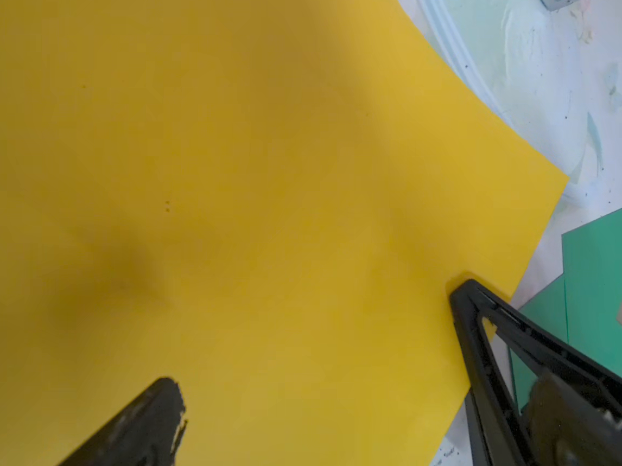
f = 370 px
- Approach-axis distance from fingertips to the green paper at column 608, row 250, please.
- 0.215 m
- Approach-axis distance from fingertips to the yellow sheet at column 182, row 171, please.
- 0.051 m
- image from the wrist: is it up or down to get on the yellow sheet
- up
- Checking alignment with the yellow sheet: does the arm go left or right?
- left
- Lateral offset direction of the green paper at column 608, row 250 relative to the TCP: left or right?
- right
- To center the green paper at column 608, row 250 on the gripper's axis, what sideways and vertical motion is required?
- right by 0.228 m, then down by 0.107 m
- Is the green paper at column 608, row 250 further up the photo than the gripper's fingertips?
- yes
